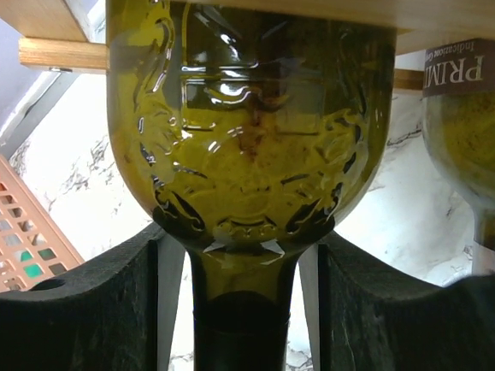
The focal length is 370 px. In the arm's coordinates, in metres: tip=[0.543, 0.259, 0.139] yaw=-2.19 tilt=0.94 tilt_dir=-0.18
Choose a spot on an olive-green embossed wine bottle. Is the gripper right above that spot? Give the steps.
Olive-green embossed wine bottle: pixel (246, 132)
Going straight down, the gripper lands at: (336, 188)
Offset right in the image ≈ 0.041 m (measured parallel to the ground, though from here the point appears left of the landing spot)
Offset up in the image ≈ 0.030 m
Image right, in the arm's axes = (cos(yaw), sin(yaw)) = (cos(-2.19), sin(-2.19)) = (-0.580, -0.814)
Image up, in the arm's axes = (-sin(yaw), cos(yaw)) = (0.814, -0.580)
Move = offset right * image right + offset up * image up = 0.041 * (-0.580, -0.814) + 0.030 * (0.814, -0.580) = (0.001, -0.051) m
New position = tip + move = (0.543, 0.259) + (0.001, -0.051) = (0.544, 0.208) m
Distance to move = sqrt(0.001^2 + (-0.051)^2) = 0.051 m
Lined up (within 0.02 m)? 0.051 >= 0.02, so no
